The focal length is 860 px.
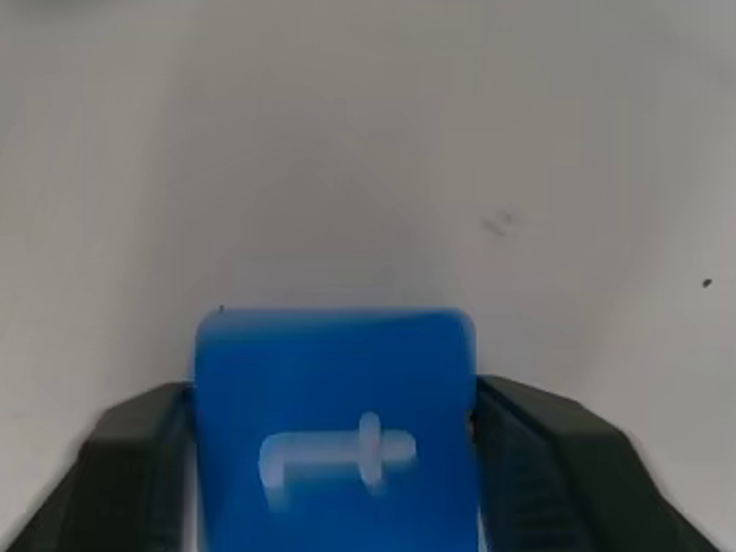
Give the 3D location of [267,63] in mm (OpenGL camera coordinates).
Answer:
(-13, 27, -111)

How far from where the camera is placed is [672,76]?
0.381 feet

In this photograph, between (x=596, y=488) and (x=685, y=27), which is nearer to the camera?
(x=596, y=488)

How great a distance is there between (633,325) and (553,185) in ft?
0.07

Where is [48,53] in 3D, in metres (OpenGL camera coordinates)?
(-0.041, 0.029, -0.109)

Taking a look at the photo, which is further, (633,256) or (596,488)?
(633,256)

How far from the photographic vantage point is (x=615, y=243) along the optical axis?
113mm

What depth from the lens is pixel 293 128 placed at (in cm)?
11.0

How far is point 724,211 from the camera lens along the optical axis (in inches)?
4.51

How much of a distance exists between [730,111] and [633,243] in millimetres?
22

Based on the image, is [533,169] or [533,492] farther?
[533,169]

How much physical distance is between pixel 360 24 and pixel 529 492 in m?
0.06

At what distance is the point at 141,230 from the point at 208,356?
25mm

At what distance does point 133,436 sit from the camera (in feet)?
0.25

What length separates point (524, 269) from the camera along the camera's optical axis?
111mm

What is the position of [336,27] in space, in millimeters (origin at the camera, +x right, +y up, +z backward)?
(-4, 32, -112)

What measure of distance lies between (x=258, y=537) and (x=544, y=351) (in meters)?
0.04

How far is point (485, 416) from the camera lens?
92 millimetres

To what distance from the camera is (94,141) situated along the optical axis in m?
0.11

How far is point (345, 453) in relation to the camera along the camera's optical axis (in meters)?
0.09

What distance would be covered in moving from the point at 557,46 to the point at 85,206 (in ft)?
0.21
